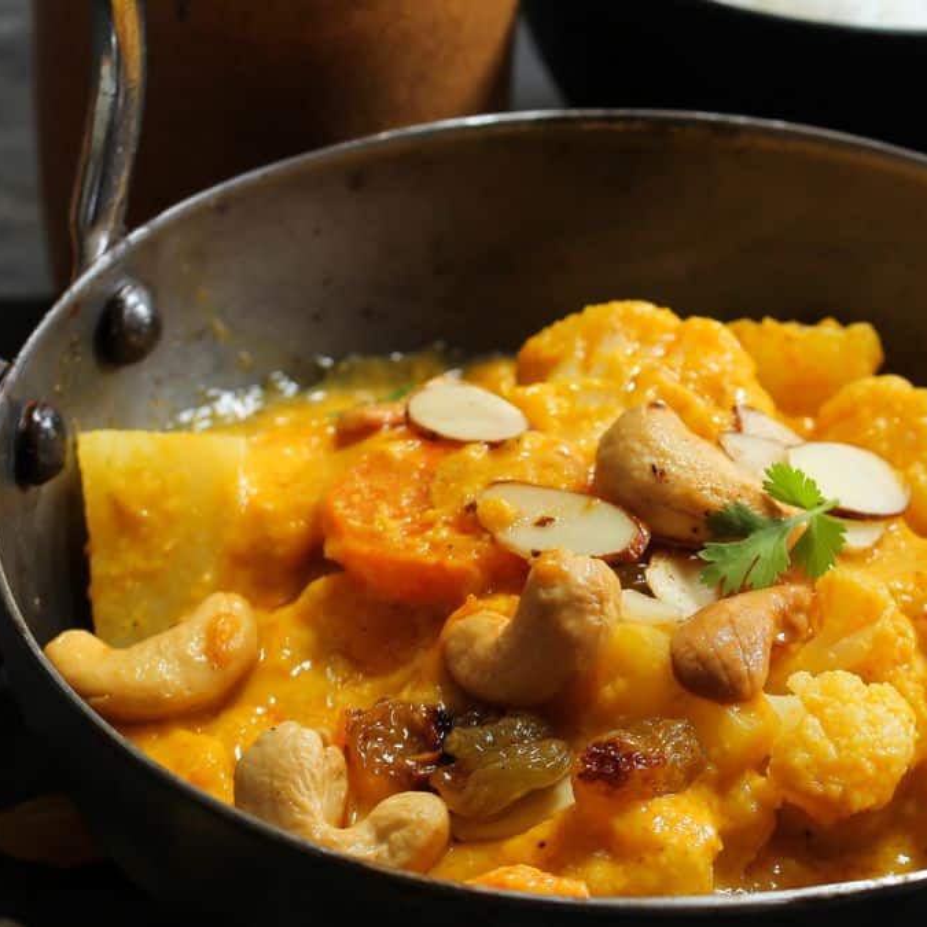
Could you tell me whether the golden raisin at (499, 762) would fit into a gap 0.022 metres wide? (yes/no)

Yes

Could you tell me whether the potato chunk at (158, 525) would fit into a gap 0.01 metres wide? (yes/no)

No

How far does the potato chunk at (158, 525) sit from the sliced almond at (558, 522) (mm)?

Looks like 58 millimetres.

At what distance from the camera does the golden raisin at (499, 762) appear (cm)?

I'd say 30.3 centimetres.

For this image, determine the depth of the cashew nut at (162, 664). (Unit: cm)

32.4 centimetres.

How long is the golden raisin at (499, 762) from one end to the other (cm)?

close to 1.6 centimetres

